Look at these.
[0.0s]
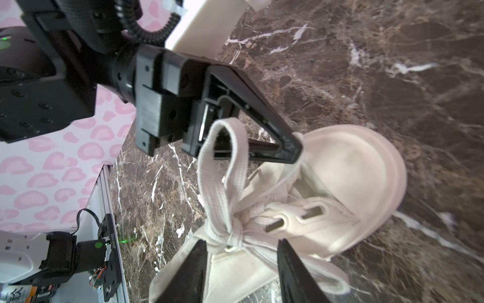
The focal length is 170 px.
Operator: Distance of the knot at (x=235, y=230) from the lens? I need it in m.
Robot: 0.126
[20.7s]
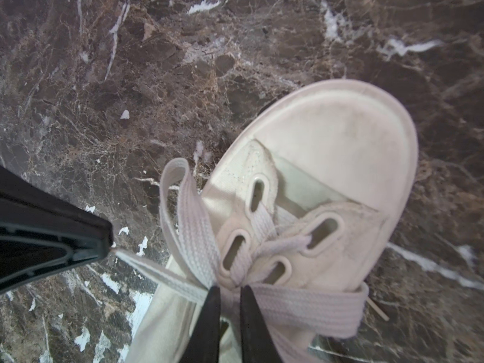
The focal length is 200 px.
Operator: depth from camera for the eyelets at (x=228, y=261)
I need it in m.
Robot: 0.103
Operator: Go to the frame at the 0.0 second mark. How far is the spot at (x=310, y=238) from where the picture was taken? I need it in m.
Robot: 0.127
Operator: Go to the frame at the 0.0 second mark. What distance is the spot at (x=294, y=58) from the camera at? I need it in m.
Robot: 0.227
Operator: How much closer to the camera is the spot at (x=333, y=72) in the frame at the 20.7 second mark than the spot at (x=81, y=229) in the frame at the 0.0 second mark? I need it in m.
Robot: 0.473
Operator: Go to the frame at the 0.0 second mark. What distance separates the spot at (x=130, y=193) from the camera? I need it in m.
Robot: 0.450
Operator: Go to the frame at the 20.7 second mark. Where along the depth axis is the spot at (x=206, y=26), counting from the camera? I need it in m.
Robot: 0.168
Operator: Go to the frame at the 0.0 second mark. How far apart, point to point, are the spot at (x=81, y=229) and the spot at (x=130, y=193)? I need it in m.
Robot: 0.368
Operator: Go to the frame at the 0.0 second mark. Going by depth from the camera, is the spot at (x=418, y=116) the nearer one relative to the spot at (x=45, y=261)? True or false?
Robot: true
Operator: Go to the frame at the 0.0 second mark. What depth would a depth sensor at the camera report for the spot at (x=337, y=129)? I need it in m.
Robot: 0.135
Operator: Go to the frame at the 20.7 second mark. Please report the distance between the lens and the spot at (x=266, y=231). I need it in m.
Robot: 0.104
